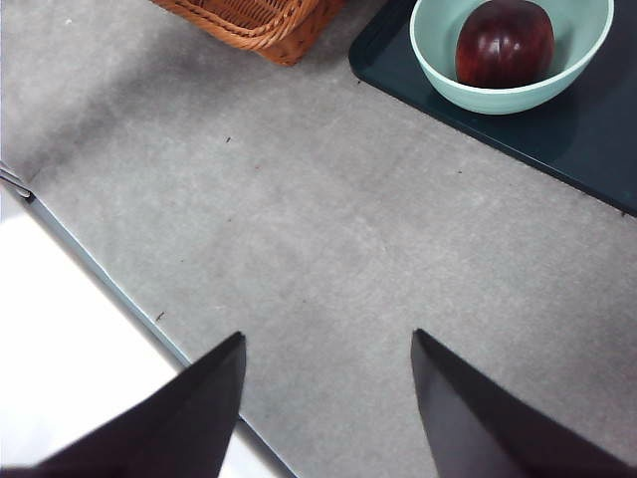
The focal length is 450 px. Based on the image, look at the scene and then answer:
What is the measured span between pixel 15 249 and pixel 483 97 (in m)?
0.421

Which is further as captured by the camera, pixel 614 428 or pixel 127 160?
pixel 127 160

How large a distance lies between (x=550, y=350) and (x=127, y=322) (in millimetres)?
303

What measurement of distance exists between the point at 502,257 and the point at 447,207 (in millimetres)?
50

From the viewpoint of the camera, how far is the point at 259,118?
38.9cm

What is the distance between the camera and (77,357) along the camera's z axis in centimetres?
35.7

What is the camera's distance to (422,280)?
30.0 centimetres

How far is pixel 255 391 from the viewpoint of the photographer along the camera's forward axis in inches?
12.07

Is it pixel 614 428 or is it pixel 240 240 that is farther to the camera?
pixel 240 240

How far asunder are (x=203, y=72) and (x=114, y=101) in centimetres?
9.9

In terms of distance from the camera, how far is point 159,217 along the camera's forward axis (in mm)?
383

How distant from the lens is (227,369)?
0.103 meters

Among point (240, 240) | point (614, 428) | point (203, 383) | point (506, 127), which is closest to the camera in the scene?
point (203, 383)

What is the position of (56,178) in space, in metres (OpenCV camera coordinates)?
(-0.260, -0.057, 0.435)

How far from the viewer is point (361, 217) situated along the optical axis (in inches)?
12.92

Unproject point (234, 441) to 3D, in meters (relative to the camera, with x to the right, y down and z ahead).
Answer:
(-0.061, 0.136, 0.300)

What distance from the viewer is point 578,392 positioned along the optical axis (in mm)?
253

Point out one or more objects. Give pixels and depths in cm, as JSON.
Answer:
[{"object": "plum", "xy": [505, 42], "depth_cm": 27.6}]
